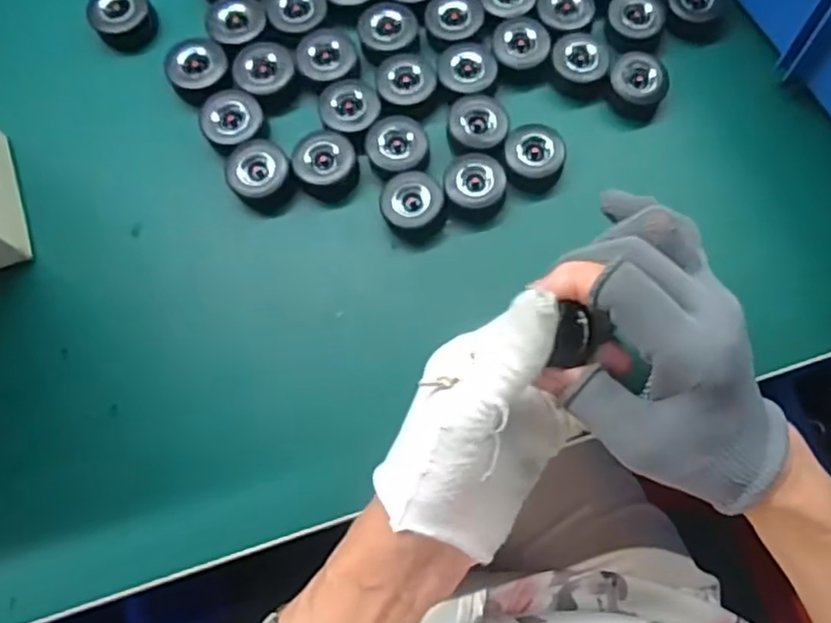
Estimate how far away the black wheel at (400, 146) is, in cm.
41.3
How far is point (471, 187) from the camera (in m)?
0.397
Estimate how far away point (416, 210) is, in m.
0.394
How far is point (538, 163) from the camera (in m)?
0.406
